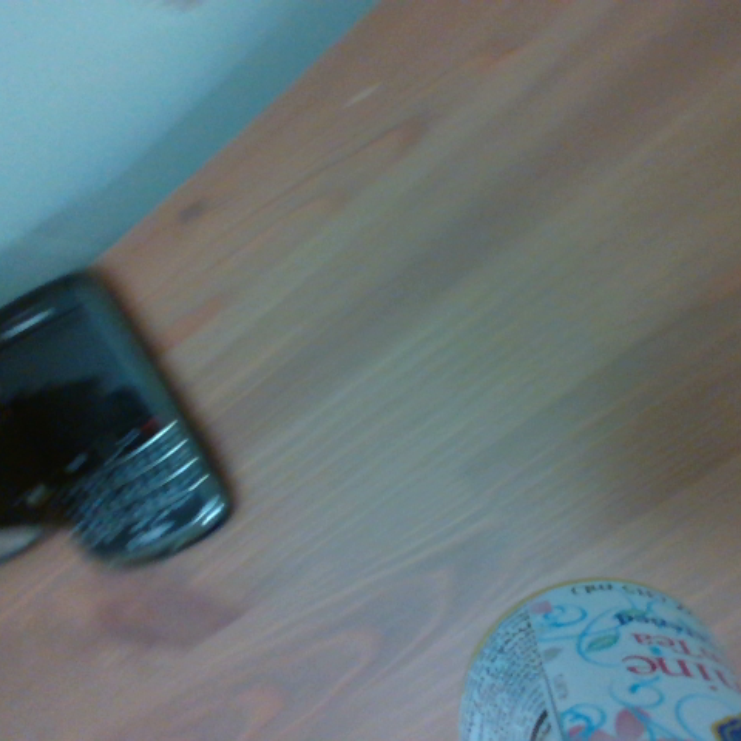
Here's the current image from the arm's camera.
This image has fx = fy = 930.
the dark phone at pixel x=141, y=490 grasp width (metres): 0.059
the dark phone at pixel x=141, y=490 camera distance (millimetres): 365
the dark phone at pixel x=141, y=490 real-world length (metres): 0.118
